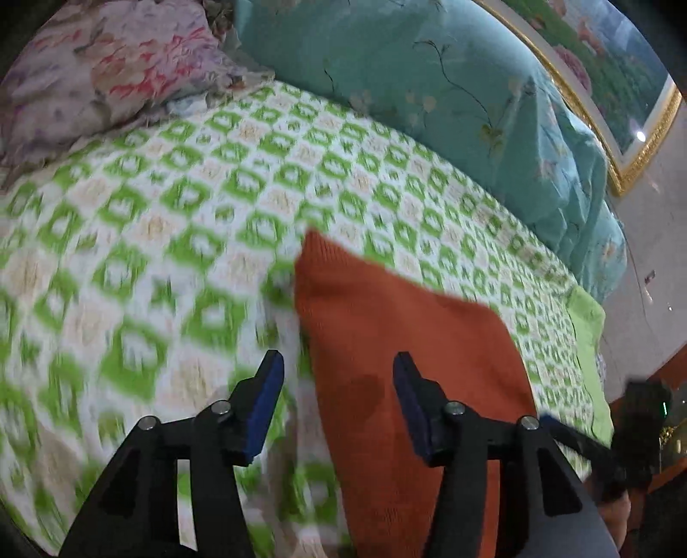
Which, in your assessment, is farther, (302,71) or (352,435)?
(302,71)

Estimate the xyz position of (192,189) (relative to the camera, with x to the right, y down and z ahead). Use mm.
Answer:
(-134, -92, 206)

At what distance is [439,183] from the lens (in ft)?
1.306

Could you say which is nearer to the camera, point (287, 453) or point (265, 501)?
point (265, 501)

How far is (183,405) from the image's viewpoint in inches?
4.73

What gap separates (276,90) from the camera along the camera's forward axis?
32.2 cm

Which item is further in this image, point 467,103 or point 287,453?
point 467,103

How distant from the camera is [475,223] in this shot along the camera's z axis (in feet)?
1.428

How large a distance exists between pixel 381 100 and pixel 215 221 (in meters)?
0.352

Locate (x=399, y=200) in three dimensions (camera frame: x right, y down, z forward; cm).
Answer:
(8.4, -12.1, 34.4)

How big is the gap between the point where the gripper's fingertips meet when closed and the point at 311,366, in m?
0.052

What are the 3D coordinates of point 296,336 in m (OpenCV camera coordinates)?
(-0.030, 0.033, 0.183)

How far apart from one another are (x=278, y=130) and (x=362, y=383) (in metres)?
0.319

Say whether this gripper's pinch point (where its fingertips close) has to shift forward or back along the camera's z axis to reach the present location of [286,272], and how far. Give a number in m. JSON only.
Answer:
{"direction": "forward", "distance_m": 0.079}

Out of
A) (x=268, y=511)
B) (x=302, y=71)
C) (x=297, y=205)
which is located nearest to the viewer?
(x=268, y=511)

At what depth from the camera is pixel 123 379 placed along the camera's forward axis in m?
0.107

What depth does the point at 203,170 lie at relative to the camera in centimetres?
22.4

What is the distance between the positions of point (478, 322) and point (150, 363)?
267 millimetres

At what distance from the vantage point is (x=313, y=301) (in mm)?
180

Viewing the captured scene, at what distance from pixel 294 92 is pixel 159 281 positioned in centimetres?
36.6

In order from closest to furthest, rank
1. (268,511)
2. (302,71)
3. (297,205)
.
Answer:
(268,511) → (297,205) → (302,71)

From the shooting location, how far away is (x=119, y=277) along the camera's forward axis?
0.135 metres

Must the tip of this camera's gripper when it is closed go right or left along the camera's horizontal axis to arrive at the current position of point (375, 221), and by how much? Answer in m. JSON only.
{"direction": "right", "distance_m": 0.045}

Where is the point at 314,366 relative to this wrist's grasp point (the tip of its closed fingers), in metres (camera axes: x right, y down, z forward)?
(-0.015, 0.014, 0.032)

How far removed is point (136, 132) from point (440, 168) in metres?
0.457

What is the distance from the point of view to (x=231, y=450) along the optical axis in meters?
0.061

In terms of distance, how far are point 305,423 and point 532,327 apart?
0.452 metres
